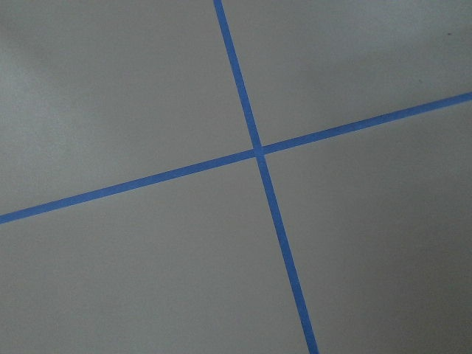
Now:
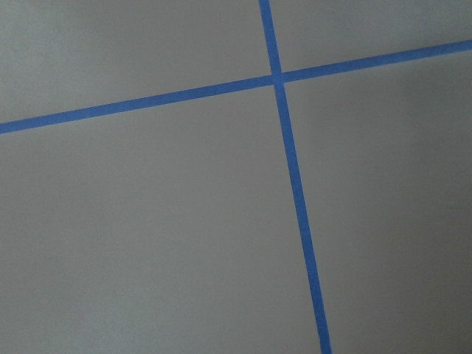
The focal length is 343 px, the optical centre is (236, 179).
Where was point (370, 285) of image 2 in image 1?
[359, 327]
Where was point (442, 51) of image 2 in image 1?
[395, 117]
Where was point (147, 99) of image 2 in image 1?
[150, 177]
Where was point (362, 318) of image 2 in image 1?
out of view
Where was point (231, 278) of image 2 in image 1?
[232, 331]
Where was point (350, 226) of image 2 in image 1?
[335, 274]
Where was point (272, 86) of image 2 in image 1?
[254, 158]
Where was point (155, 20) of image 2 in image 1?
[154, 113]
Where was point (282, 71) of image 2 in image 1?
[262, 145]
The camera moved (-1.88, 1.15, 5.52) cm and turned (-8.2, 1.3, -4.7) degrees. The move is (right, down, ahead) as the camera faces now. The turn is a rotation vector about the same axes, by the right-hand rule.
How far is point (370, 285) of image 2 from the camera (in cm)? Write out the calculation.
Same point in image 1: (359, 327)
Lens distortion: small
Without the rotation = (359, 327) rotated by (8.2, -1.3, 4.7) degrees = (335, 280)
Parallax in x = 335 - 370 = -35 px
Pixels from centre = 335 - 236 = 99 px
Depth = (focal length * move right - pixels from centre * move ahead) / parallax = (343 * (-1.88) - 99 * 5.52) / (-35) = (-644.84 - 546.48) / (-35) = -1191.32 / (-35) = 34.0 cm
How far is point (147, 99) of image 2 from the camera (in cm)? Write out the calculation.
Same point in image 1: (150, 177)
Lens distortion: small
Without the rotation = (150, 177) rotated by (8.2, -1.3, 4.7) degrees = (143, 120)
Parallax in y = 120 - 99 = 21 px
Pixels from centre = 120 - 179 = -59 px
Depth = (focal length * move down - pixels from centre * move ahead) / parallax = (343 * 1.15 - (-59) * 5.52) / 21 = (394.45 - (-325.68)) / 21 = 720.13 / 21 = 34.3 cm
